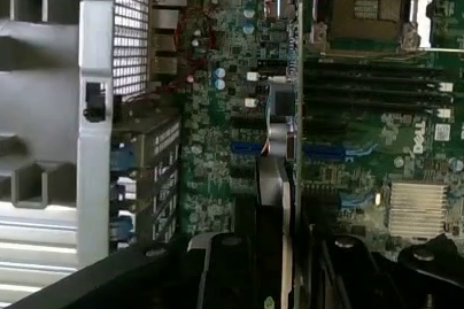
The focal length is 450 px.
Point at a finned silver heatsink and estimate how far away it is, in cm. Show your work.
Pixel: (416, 207)
Endpoints: (389, 209), (444, 212)
Size in the image = √((444 - 389)² + (212 - 209)²) = 55 px
Actual size ≈ 4.4 cm
Distance from the camera = focal length · actual size / size in the image = 450 · 4.4 / 55 = 36.0 cm
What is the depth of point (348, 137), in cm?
36.1
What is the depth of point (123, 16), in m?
0.265
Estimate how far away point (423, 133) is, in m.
0.357
